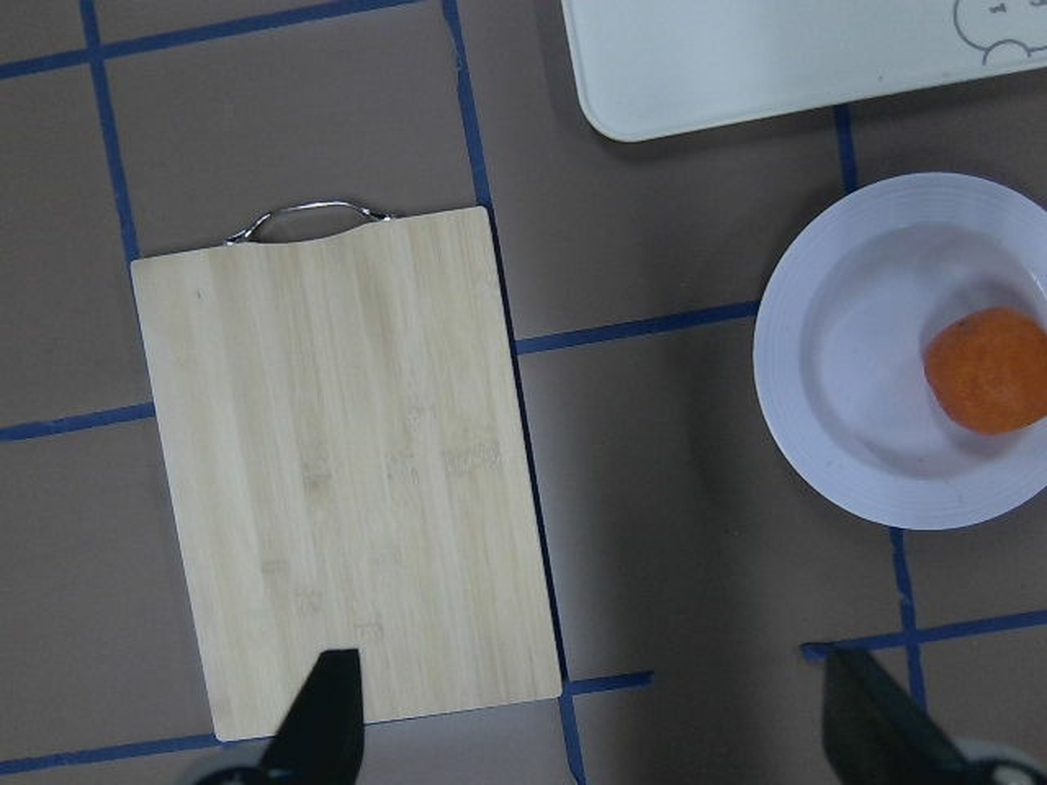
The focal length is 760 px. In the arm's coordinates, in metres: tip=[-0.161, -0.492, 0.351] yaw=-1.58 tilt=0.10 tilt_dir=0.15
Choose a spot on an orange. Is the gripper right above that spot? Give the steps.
Orange: pixel (987, 360)
Going straight down, the gripper lands at: (559, 469)
Gap right in the image ~ 0.252 m
Gap up in the image ~ 0.066 m
Image right, in the arm's axes = (cos(yaw), sin(yaw)) = (cos(-1.58), sin(-1.58)) = (-0.009, -1.000)
Image up, in the arm's axes = (-sin(yaw), cos(yaw)) = (1.000, -0.009)
Move = gap right * image right + gap up * image up = 0.252 * (-0.009, -1.000) + 0.066 * (1.000, -0.009) = (0.064, -0.253) m
Goal = tip + move = (-0.161, -0.492) + (0.064, -0.253) = (-0.097, -0.745) m
Length of the move = sqrt(0.064**2 + (-0.253)**2) = 0.261 m
Lined up (within 0.02 m)? 0.261 >= 0.02, so no
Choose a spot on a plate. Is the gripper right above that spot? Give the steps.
Plate: pixel (913, 252)
Going straight down, the gripper lands at: (559, 469)
Gap right in the image ~ 0.230 m
Gap up in the image ~ 0.138 m
Image right, in the arm's axes = (cos(yaw), sin(yaw)) = (cos(-1.58), sin(-1.58)) = (-0.009, -1.000)
Image up, in the arm's axes = (-sin(yaw), cos(yaw)) = (1.000, -0.009)
Move = gap right * image right + gap up * image up = 0.230 * (-0.009, -1.000) + 0.138 * (1.000, -0.009) = (0.136, -0.231) m
Goal = tip + move = (-0.161, -0.492) + (0.136, -0.231) = (-0.025, -0.723) m
Length of the move = sqrt(0.136**2 + (-0.231)**2) = 0.268 m
Lined up (within 0.02 m)? 0.268 >= 0.02, so no
